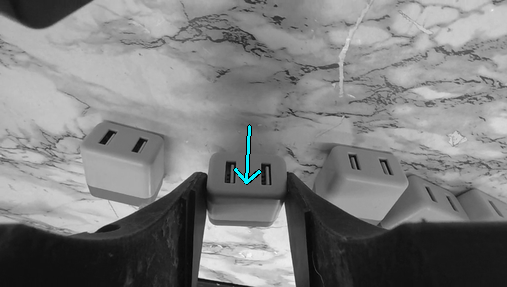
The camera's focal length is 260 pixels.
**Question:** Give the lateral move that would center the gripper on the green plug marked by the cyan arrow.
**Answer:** Relative to the jaws, the side-to-side position of the green plug marked by the cyan arrow is 1 mm right.

